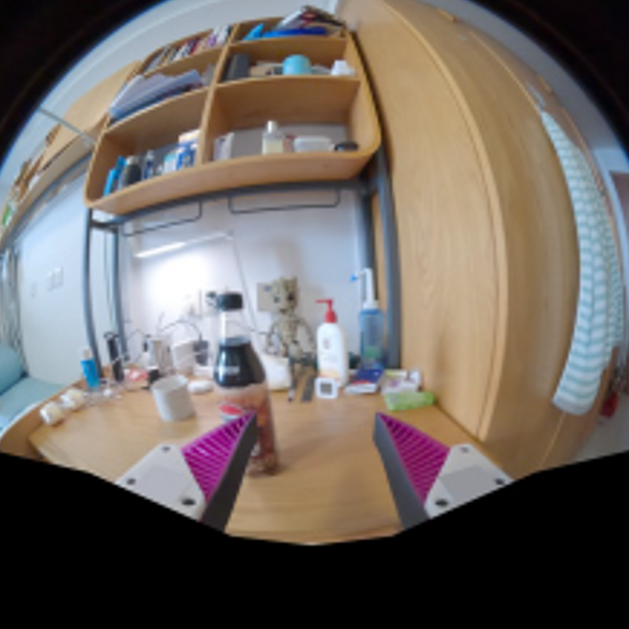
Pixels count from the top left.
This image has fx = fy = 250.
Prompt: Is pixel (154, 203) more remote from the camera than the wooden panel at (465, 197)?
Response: yes

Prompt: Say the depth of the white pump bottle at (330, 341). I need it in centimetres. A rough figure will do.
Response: 56 centimetres

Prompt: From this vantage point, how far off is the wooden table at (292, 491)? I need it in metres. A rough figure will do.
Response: 0.26 metres

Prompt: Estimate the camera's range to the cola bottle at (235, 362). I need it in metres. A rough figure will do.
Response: 0.26 metres

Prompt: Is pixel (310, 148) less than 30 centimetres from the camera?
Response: no

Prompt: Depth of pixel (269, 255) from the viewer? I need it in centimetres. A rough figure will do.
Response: 76 centimetres

